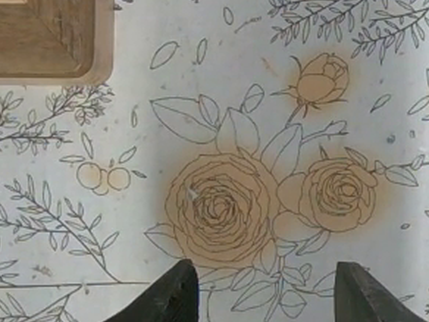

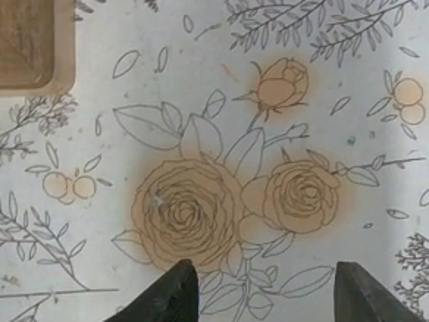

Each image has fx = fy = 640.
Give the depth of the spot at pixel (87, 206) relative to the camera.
About 0.232 metres
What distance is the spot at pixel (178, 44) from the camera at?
About 0.230 metres
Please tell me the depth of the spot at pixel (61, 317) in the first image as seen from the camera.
About 0.232 metres
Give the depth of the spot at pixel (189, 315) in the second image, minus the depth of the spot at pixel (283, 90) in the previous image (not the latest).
-0.096 metres
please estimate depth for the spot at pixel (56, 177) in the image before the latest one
About 0.232 metres
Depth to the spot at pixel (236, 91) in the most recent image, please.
About 0.228 metres
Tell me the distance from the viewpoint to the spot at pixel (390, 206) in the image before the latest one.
About 0.218 metres
